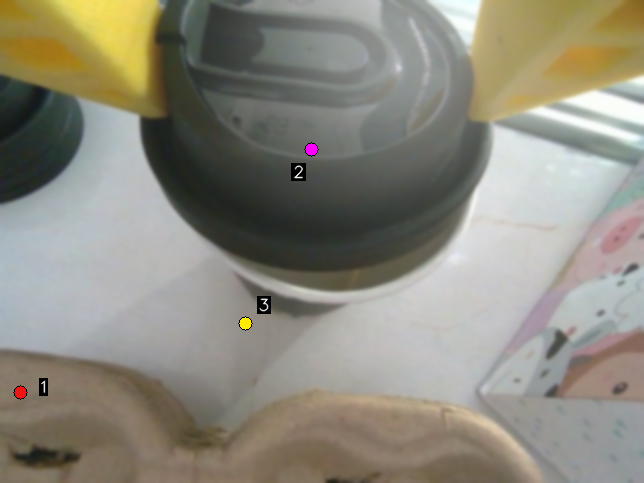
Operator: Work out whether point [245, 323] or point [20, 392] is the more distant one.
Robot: point [245, 323]
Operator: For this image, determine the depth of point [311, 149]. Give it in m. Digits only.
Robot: 0.082
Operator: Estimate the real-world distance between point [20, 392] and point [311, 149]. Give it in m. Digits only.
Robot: 0.099
